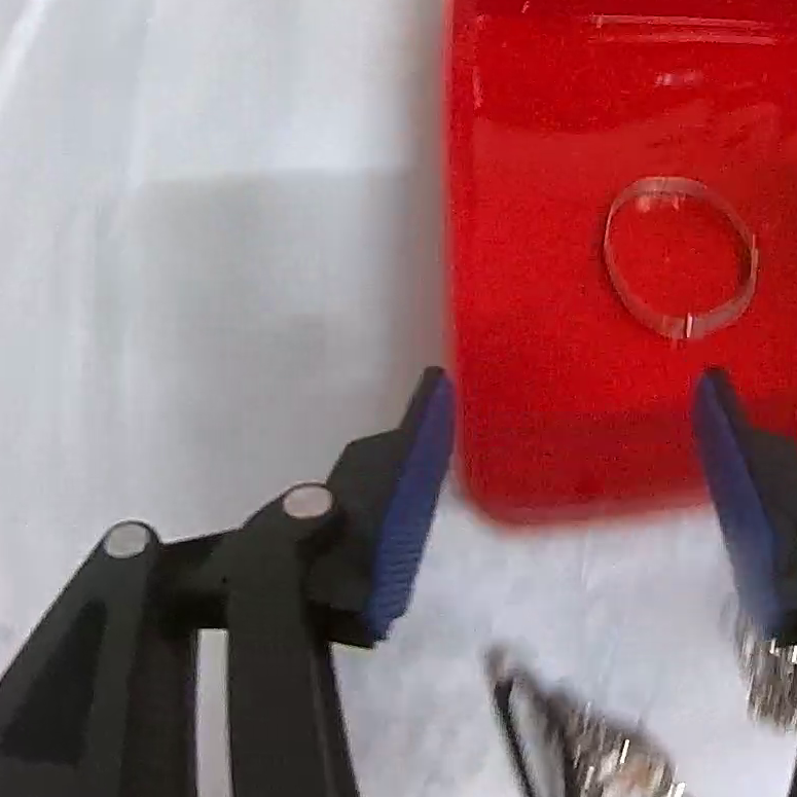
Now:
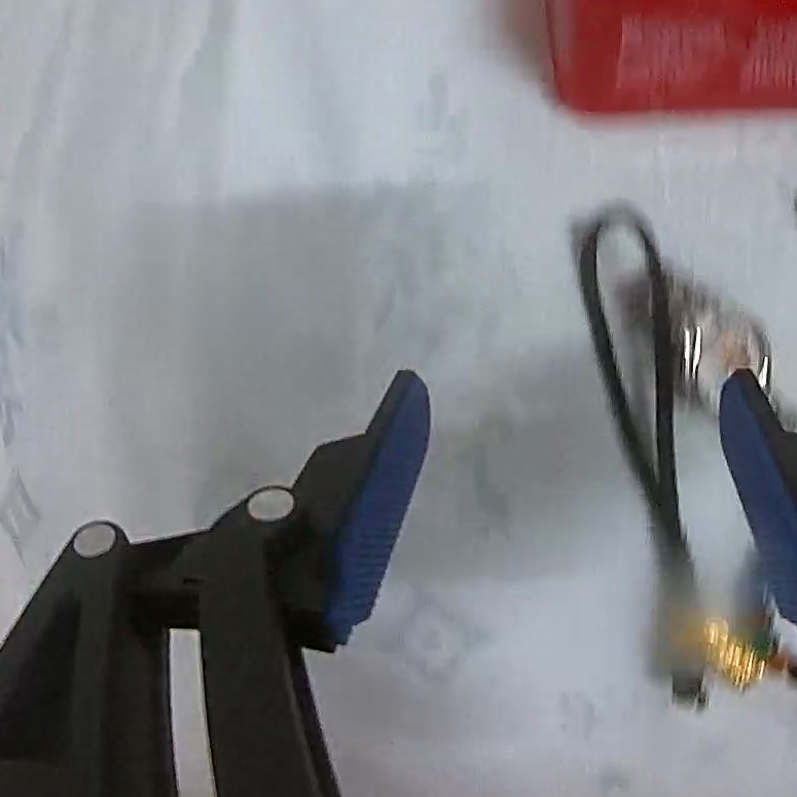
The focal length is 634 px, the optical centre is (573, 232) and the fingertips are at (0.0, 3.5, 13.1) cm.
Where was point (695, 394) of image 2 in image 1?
out of view
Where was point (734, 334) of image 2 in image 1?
[640, 760]
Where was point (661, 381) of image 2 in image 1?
[570, 778]
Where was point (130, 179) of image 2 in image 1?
[47, 499]
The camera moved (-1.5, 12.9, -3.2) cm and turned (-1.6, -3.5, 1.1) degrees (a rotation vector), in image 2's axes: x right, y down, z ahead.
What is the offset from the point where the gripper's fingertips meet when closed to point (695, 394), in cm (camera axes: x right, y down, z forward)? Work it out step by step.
Same point in image 1: out of view, so can't triangulate
Depth by eye ≈ 17.2 cm
Right of the camera ≈ 3.4 cm
Down from the camera ≈ 4.6 cm
From the fingertips = (right, down, depth) - fingertips = (3.4, 4.6, 17.2) - (0.0, 3.5, 13.1) = (3.4, 1.1, 4.1) cm
Would closing now pinch that exact spot? no
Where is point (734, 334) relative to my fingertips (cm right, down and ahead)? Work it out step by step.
Same point in image 1: (640, 760)
Lens distortion: too large to triangulate
Depth by eye ≈ 17.7 cm
Right of the camera = (x - centre x) * depth / focal length = (734 - 573) * 17.7 / 634 = 4.5 cm
Down from the camera = (y - centre y) * depth / focal length = (334 - 232) * 17.7 / 634 = 2.8 cm
From the fingertips = (right, down, depth) - fingertips = (4.5, 2.8, 17.7) - (0.0, 3.5, 13.1) = (4.5, -0.7, 4.6) cm
Would closing now pinch that exact spot? no
